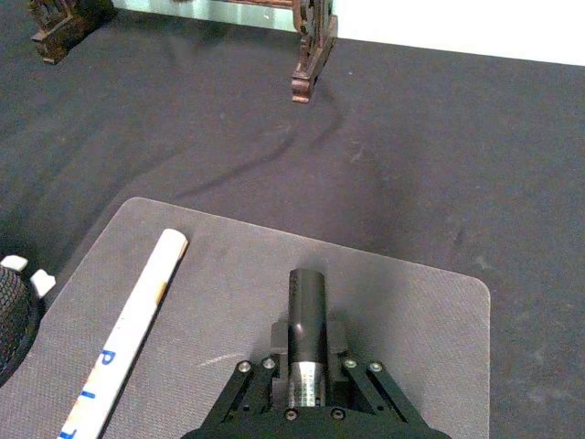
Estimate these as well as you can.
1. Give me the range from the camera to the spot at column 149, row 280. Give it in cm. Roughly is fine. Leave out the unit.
19
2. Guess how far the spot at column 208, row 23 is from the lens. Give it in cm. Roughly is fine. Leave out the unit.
36
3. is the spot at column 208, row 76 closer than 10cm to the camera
No
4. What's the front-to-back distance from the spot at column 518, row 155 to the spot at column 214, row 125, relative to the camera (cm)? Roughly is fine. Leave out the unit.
4
